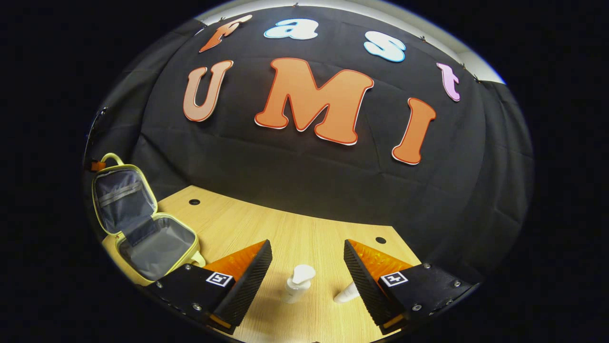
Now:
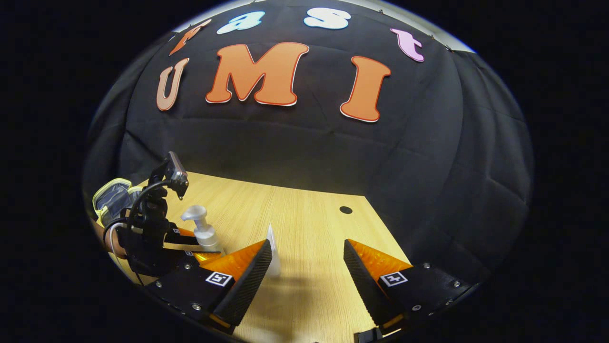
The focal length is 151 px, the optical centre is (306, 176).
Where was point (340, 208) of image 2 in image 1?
[376, 239]
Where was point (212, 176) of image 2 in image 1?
[247, 202]
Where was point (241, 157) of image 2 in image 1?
[287, 189]
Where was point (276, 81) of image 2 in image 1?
[340, 115]
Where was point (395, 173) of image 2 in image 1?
[421, 206]
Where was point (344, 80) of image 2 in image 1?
[398, 122]
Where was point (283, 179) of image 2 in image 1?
[326, 211]
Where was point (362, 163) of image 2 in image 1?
[398, 199]
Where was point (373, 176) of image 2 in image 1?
[404, 209]
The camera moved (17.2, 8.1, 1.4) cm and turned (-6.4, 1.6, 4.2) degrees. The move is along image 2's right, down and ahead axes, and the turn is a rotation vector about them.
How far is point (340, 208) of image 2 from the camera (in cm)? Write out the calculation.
Match in image 1: (376, 239)
Lens distortion: too large to triangulate
Depth by eye ≈ 57.0 cm
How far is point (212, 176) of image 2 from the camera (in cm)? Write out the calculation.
Match in image 1: (247, 202)
Lens distortion: too large to triangulate
Depth by eye ≈ 61.7 cm
